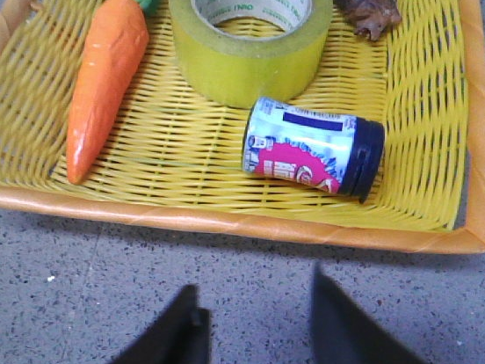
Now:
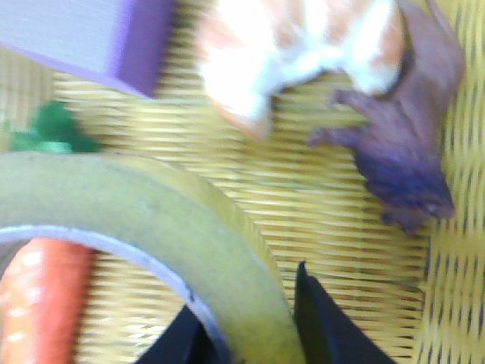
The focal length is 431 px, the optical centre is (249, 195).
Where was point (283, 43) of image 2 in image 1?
out of view
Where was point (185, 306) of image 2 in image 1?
on the gripper
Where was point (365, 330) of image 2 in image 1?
[347, 100]
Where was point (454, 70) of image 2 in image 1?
out of view
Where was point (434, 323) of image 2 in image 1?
[395, 88]
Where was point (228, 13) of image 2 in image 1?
out of view
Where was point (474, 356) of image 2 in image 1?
[422, 81]
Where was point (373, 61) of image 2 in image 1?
out of view
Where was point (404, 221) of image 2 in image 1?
[369, 24]
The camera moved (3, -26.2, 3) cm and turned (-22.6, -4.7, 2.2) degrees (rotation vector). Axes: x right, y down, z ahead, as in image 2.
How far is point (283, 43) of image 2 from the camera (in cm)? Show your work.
In image 1: out of view, so can't triangulate
Depth by eye ≈ 19.4 cm
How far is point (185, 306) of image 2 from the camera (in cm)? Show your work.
In image 1: it moves with the camera, so can't triangulate
Depth by eye ≈ 9.7 cm
